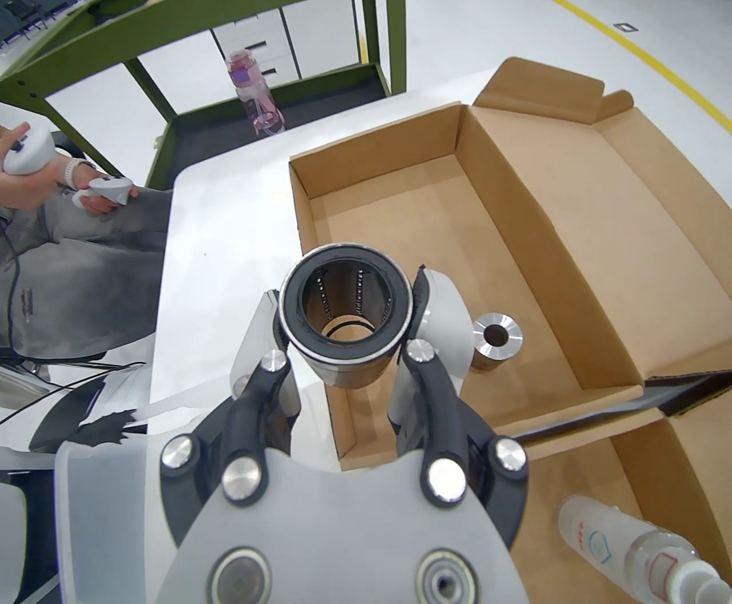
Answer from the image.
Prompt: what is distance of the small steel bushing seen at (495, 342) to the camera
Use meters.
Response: 0.220

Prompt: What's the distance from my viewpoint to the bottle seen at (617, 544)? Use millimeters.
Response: 126

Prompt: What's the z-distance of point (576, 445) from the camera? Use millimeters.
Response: 157

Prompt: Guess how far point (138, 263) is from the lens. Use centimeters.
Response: 50.3

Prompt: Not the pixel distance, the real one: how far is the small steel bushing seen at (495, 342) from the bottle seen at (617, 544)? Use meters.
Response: 0.136

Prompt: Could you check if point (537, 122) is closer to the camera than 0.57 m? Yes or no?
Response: yes

